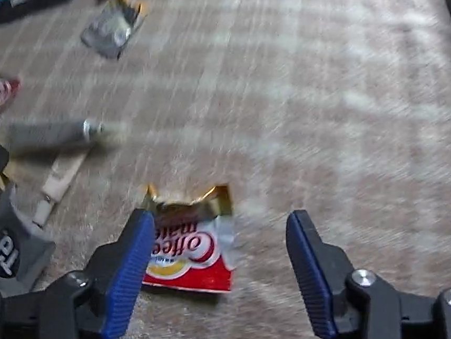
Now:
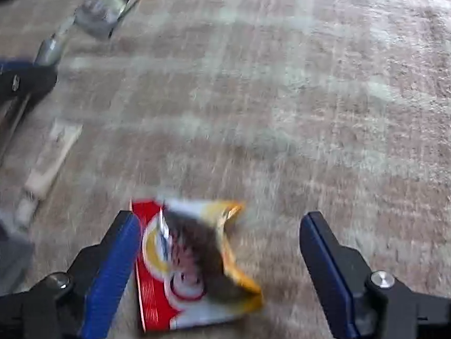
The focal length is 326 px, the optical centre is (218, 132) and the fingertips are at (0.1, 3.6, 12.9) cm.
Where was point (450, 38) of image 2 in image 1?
[423, 50]
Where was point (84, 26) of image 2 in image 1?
[94, 47]
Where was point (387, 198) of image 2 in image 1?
[363, 193]
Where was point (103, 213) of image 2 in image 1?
[117, 212]
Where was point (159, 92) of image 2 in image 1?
[163, 106]
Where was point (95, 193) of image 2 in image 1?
[109, 196]
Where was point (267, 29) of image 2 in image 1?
[258, 48]
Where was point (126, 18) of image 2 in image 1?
[132, 40]
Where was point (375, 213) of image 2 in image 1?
[353, 206]
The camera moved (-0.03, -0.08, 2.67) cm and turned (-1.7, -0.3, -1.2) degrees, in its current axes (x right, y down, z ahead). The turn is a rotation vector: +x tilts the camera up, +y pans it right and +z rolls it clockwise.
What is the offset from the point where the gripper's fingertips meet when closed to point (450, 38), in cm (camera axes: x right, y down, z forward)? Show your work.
Same point in image 1: (423, 50)
Lens distortion: too large to triangulate
Depth by eye: about 16.1 cm
Right of the camera: about 14.6 cm
Down from the camera: about -5.9 cm
From the fingertips = (right, down, depth) - fingertips = (14.6, -5.9, 16.1) - (0.1, 3.6, 12.9) = (14.5, -9.5, 3.2) cm
Between the fingers? no
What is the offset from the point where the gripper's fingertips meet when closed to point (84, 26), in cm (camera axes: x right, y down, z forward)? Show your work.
Same point in image 1: (94, 47)
Lens distortion: too large to triangulate
Depth by eye: about 22.5 cm
Right of the camera: about -10.4 cm
Down from the camera: about -8.2 cm
From the fingertips = (right, down, depth) - fingertips = (-10.4, -8.2, 22.5) - (0.1, 3.6, 12.9) = (-10.5, -11.8, 9.6) cm
Between the fingers? no
